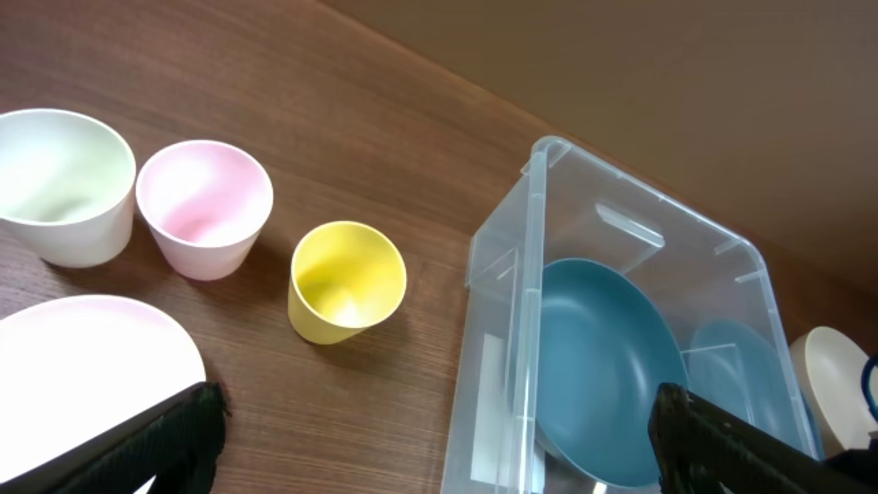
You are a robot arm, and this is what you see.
Query: To touch the pink cup at (206, 196) and then the yellow cup at (349, 266), should the gripper travel to the right or left?
Result: right
Query: Suppose this photo were printed on window glass so it reads correctly from indoors. Seen from indoors, is the yellow cup at (349, 266) to the left or right of the pink cup at (206, 196)?
Result: right
Query: If the robot grabbed at the view's centre and missed the container at (578, 212), on which side of the container at (578, 212) did that attempt land, right or left?
Result: left
